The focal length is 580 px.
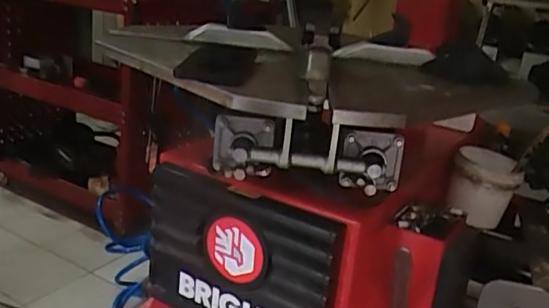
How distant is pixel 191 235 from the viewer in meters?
0.885

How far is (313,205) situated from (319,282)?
10.4cm

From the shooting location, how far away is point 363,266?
822 mm

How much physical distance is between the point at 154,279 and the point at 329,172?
0.368 m

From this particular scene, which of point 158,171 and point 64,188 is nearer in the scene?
point 158,171

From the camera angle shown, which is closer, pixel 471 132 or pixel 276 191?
pixel 276 191

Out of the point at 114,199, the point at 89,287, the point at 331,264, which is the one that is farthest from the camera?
the point at 114,199

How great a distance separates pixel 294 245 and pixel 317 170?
11.6 cm

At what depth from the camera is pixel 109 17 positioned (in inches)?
60.43

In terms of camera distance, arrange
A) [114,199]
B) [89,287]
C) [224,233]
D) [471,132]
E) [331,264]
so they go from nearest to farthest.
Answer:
1. [331,264]
2. [224,233]
3. [471,132]
4. [89,287]
5. [114,199]

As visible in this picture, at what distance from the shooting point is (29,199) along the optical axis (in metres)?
1.751

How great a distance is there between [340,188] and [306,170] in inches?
2.10

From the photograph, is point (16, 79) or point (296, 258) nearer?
point (296, 258)

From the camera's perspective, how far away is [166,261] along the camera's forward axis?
2.999 feet

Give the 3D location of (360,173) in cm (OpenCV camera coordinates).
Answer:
(10.8, 2.4, 73.0)

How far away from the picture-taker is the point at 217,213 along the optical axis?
0.846 meters

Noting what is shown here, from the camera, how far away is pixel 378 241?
83.0cm

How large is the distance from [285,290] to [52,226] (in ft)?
3.534

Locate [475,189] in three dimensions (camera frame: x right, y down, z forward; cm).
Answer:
(36.6, 6.5, 105.4)

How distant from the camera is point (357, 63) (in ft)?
2.884

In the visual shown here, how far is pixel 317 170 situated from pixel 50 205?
1227 millimetres

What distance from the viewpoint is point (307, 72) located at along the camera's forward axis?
2.371 ft

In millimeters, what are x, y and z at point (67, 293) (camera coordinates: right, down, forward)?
(-499, 337, 1399)
